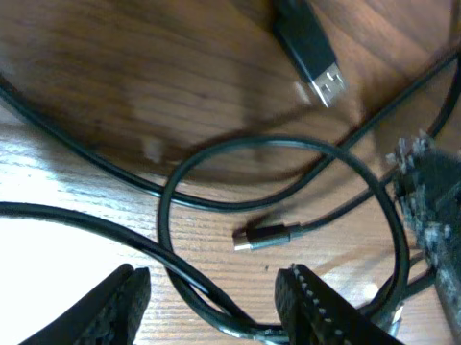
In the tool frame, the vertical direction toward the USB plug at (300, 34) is up.
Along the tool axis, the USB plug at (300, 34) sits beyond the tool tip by 5.1 cm.
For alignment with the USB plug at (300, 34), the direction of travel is right.
